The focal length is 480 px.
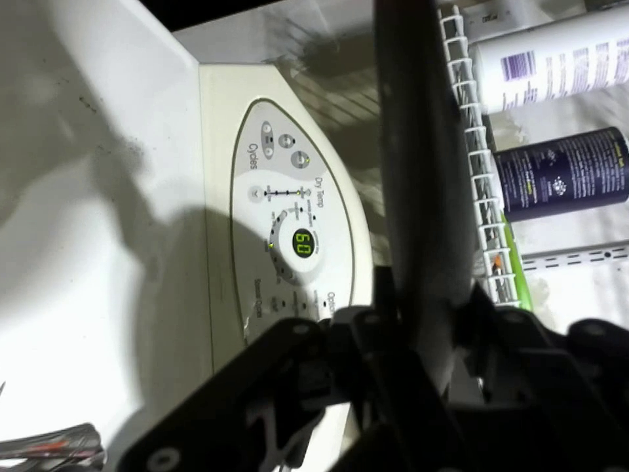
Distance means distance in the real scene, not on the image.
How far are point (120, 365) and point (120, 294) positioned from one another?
0.05 metres

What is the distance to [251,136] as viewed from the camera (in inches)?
21.80

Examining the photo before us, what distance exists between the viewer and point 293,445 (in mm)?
113

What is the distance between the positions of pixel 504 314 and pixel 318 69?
0.83m

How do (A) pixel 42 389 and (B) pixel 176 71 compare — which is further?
(B) pixel 176 71

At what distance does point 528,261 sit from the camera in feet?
2.37

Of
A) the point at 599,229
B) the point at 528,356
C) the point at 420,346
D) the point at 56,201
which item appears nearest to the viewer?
the point at 528,356

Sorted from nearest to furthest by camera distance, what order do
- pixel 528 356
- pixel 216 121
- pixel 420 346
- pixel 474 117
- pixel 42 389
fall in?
pixel 528 356, pixel 420 346, pixel 42 389, pixel 474 117, pixel 216 121

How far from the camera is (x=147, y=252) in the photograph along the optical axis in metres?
0.42

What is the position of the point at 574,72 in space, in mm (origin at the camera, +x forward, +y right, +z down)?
(492, 271, -171)

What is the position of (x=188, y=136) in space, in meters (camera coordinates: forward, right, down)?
(0.520, -0.134, -0.106)

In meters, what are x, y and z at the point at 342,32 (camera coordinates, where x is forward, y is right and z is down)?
(0.884, 0.052, -0.374)

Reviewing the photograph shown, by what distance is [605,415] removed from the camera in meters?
0.08

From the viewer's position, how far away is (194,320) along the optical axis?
0.48 metres

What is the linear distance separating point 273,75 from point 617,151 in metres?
0.38

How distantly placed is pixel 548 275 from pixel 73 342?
0.65 m

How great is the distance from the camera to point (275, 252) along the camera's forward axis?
0.53 metres

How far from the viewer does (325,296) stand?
529 mm

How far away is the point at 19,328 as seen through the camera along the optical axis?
0.29m

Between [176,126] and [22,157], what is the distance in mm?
199

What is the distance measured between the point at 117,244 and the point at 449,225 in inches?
12.92

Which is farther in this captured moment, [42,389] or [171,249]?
[171,249]

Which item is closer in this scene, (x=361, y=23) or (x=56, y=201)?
(x=56, y=201)
